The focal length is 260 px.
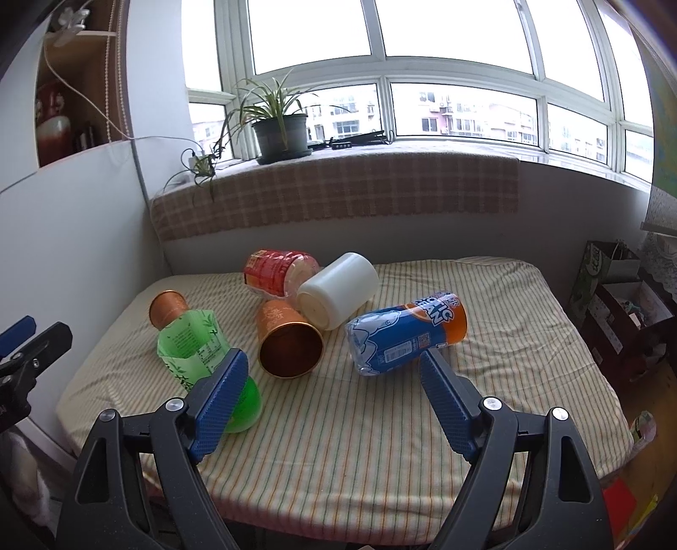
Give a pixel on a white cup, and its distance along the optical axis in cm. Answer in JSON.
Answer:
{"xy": [339, 290], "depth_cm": 31.0}

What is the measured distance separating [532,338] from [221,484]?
0.381 meters

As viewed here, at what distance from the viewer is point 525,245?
498 mm

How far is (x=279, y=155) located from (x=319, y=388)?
532 millimetres

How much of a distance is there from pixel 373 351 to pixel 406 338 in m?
0.035

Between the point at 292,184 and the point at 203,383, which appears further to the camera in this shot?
the point at 292,184

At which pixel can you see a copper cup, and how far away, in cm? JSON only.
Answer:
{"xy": [288, 339], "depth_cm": 30.8}

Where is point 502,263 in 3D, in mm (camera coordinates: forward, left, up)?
(396, -301, 33)

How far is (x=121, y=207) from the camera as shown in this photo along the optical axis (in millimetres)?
483

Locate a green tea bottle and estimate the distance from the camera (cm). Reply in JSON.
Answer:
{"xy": [203, 351], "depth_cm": 17.0}

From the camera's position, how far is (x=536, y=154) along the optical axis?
2.918ft

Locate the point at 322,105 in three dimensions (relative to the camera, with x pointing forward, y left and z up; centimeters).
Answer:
(103.8, 5.6, 84.4)

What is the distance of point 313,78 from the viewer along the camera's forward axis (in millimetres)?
931

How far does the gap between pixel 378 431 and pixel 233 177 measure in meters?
0.548

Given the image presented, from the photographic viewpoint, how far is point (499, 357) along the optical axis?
0.245 metres

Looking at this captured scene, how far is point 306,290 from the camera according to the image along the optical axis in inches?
12.36

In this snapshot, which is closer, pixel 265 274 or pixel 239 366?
pixel 239 366

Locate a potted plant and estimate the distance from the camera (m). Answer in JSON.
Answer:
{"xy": [279, 136], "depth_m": 0.543}

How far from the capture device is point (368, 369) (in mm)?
242

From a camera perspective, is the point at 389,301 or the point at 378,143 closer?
the point at 389,301

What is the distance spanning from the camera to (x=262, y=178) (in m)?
0.512
